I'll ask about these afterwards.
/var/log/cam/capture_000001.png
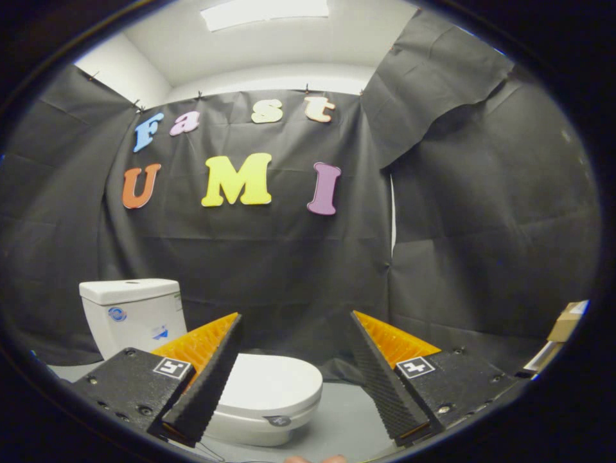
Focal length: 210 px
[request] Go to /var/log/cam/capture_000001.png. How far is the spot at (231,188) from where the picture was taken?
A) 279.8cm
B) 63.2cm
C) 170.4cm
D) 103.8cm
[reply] D
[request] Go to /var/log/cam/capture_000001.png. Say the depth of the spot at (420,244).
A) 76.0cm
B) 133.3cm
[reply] A
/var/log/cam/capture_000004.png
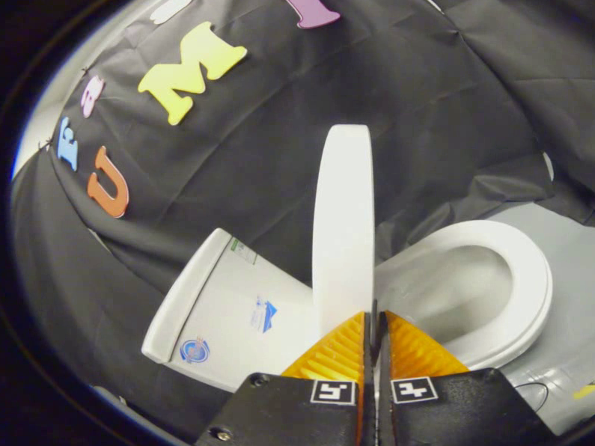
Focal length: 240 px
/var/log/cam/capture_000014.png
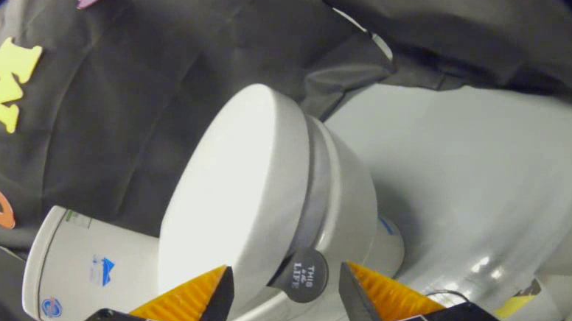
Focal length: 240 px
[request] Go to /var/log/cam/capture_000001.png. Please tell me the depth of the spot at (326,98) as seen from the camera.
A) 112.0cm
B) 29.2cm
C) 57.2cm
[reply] A
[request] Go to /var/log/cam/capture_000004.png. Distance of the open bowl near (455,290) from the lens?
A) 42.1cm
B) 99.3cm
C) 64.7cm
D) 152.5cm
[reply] A
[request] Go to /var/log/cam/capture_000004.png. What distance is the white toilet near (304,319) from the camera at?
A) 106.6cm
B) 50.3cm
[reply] B
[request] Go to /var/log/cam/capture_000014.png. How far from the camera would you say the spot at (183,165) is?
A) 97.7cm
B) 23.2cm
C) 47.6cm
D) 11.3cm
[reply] A
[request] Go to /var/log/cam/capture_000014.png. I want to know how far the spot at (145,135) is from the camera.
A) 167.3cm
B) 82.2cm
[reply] B
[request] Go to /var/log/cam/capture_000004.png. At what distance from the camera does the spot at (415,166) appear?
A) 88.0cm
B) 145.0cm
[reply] A
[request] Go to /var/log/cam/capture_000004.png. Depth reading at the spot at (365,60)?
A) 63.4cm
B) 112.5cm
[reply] A
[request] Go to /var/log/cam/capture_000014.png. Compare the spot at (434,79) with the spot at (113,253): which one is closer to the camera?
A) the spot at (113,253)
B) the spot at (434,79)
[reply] A
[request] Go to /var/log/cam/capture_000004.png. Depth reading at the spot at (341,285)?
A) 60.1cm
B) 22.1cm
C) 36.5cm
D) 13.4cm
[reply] D
